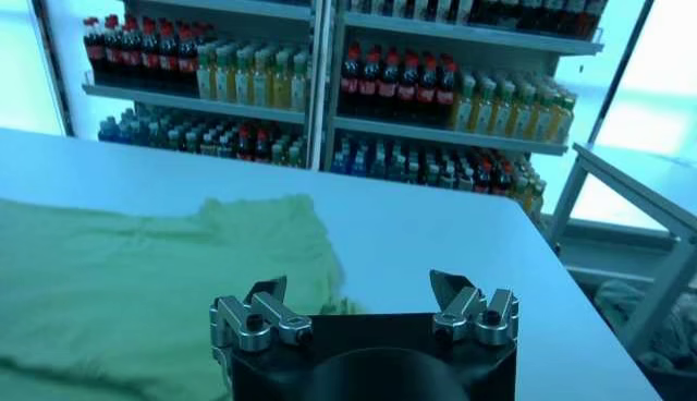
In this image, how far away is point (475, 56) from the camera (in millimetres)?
1362

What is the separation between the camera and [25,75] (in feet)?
6.009

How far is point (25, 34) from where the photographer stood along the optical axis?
1.764 metres

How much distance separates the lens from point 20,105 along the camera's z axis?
1.885 metres
